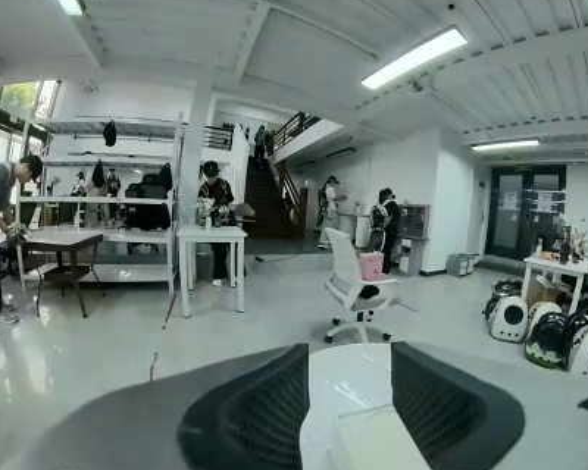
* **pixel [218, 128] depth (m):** 8.0
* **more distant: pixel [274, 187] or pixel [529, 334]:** pixel [274, 187]
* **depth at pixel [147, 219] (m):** 2.9
